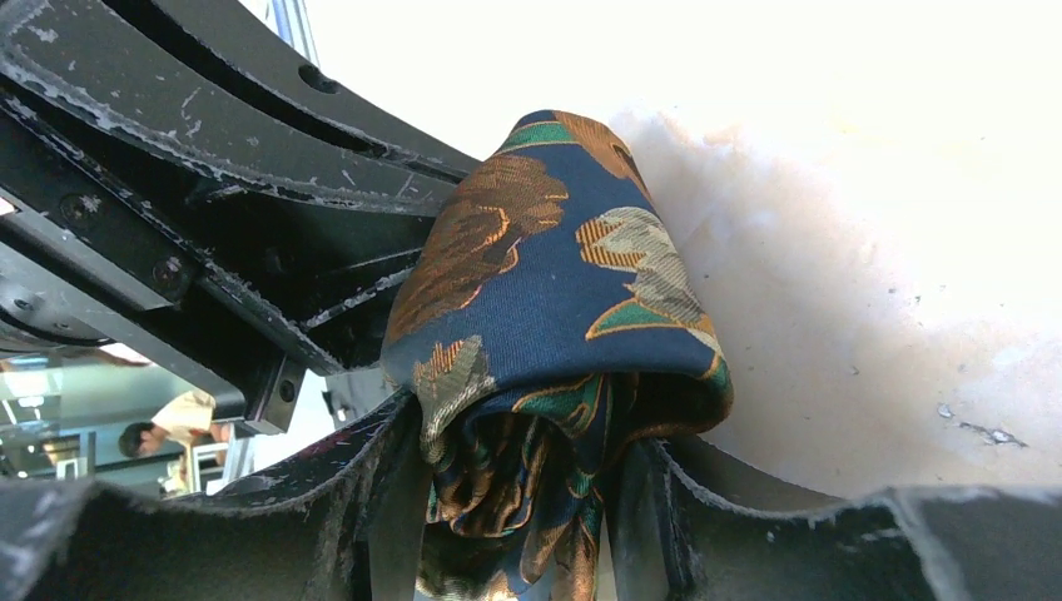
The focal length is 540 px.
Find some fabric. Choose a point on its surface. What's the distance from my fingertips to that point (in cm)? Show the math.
Where the fingertips would meet: at (516, 379), depth ~ 14.9 cm
Fabric: at (551, 347), depth ~ 8.6 cm
Forward = object depth - fingertip depth = 8.6 - 14.9 = -6.3 cm
Right of the fingertips ~ 0.7 cm
Down from the fingertips ~ -1.4 cm
Straight-line distance = sqrt(forward**2 + right**2 + down**2) = sqrt((-6.3)**2 + 0.7**2 + (-1.4)**2) = 6.5 cm
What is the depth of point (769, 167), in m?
0.109
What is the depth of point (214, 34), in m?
0.106
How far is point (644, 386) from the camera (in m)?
0.105
